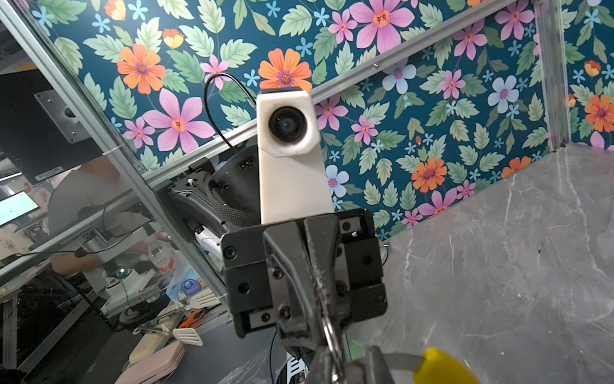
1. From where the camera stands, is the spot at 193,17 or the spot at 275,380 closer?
spot at 275,380
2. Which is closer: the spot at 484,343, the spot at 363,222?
spot at 363,222
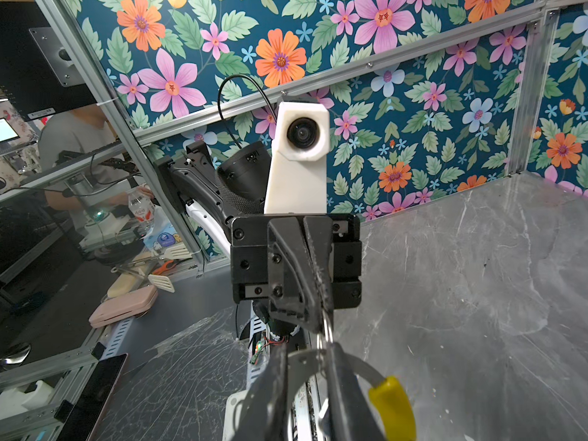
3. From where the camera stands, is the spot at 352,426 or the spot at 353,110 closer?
spot at 352,426
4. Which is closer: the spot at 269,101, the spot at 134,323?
spot at 269,101
